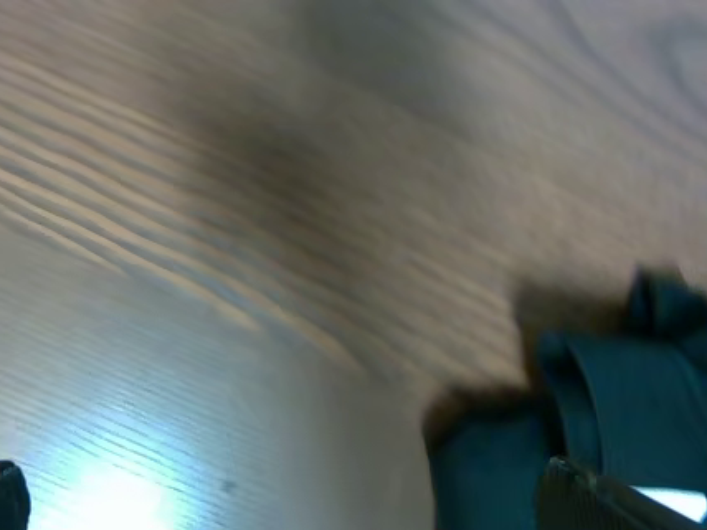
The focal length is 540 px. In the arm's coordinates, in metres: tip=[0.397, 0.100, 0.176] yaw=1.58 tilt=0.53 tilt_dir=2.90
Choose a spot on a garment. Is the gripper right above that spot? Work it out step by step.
Garment: at (669, 410)
Where the gripper would land: (228, 383)
Gap right in the picture ≈ 0.194 m
Gap up in the picture ≈ -0.006 m
Picture right, in the arm's axes = (cos(yaw), sin(yaw)) = (cos(1.58), sin(1.58)) = (-0.009, 1.000)
Picture up, in the arm's axes = (-sin(yaw), cos(yaw)) = (-1.000, -0.009)
Move = gap right × picture right + gap up × picture up = 0.194 × (-0.009, 1.000) + (-0.006) × (-1.000, -0.009) = (0.004, 0.194) m
Target = tip + move = (0.397, 0.100) + (0.004, 0.194) = (0.401, 0.294) m
Distance to move = √(0.004² + 0.194²) = 0.194 m
Lined up (within 0.02 m)? 0.194 ≥ 0.02, so no
